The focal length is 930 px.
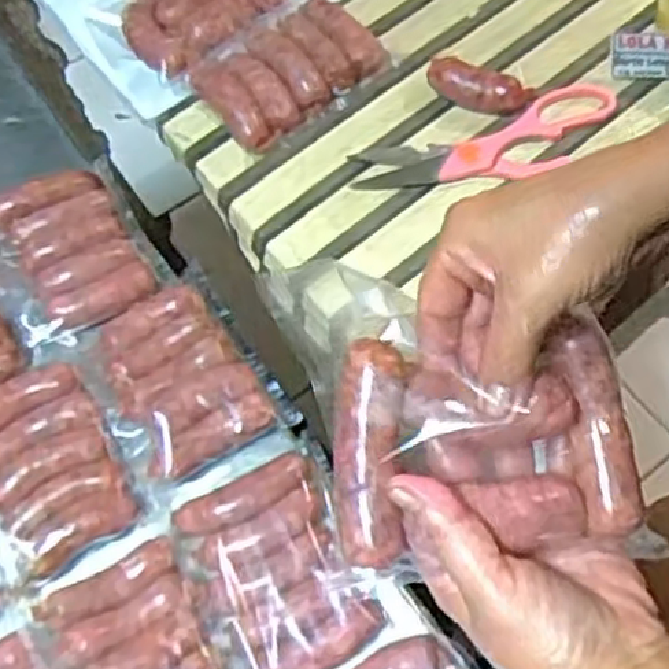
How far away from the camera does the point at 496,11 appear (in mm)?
709

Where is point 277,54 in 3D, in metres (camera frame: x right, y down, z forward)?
(-0.041, -0.206, 0.670)

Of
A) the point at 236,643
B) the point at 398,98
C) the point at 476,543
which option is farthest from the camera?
the point at 398,98

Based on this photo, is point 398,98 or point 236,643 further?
point 398,98

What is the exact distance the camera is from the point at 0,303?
0.698 m

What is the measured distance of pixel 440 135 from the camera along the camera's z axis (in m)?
0.666

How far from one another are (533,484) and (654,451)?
949mm

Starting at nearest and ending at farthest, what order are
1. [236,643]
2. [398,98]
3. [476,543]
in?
[476,543]
[236,643]
[398,98]

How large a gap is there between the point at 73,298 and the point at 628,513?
1.460 ft

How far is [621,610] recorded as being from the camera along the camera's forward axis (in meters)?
0.372

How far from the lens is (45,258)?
27.74 inches

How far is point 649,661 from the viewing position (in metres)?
0.360

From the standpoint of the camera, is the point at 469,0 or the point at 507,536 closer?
the point at 507,536

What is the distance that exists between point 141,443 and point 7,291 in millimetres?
162

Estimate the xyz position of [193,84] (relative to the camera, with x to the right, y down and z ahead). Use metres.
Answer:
(-0.103, -0.186, 0.682)

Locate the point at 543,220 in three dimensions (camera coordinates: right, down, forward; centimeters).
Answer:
(8.3, -4.6, 36.0)

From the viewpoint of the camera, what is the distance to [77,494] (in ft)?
2.070

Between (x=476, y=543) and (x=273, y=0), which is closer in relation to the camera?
(x=476, y=543)

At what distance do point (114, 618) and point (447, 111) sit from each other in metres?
0.403

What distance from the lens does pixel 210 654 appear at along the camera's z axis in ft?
1.934

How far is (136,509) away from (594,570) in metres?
0.335

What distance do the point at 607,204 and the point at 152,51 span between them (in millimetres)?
463

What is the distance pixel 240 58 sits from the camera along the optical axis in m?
0.686
